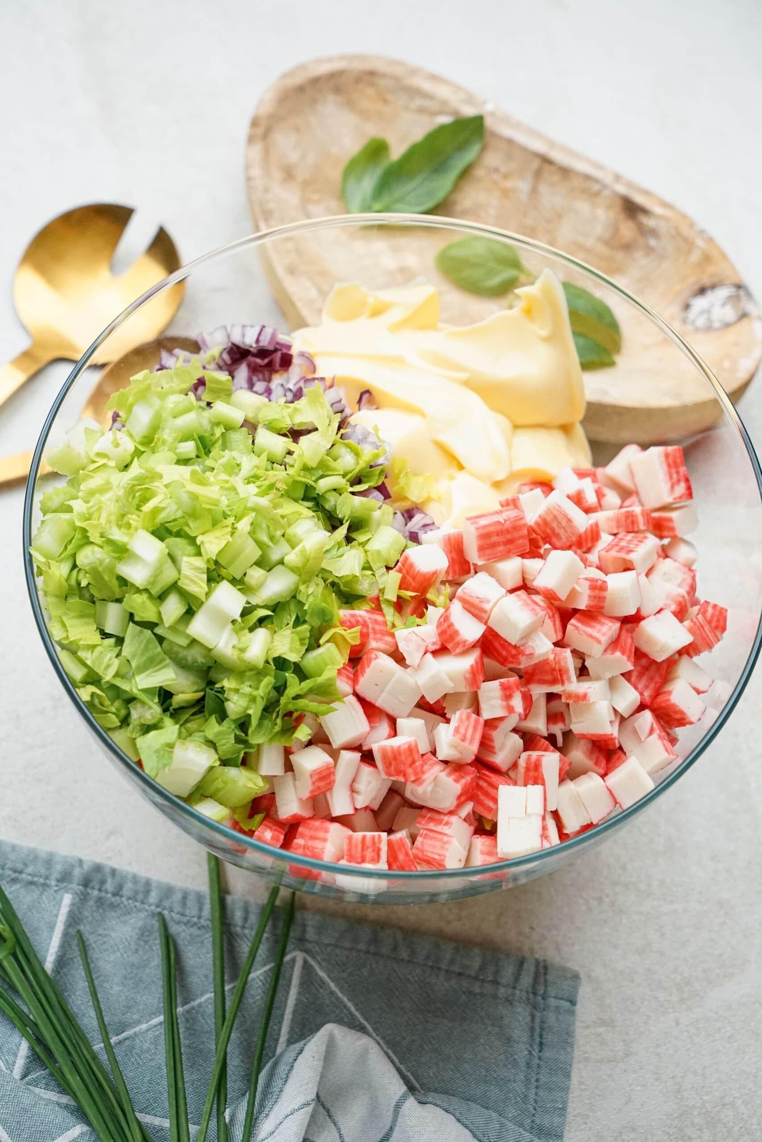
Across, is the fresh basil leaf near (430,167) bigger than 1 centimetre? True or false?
True

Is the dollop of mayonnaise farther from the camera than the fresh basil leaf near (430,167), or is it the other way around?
fresh basil leaf

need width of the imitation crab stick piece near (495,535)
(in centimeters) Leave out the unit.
1.5

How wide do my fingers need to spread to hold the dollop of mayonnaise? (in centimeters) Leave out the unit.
8.9

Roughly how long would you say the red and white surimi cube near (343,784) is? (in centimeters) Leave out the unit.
1.9

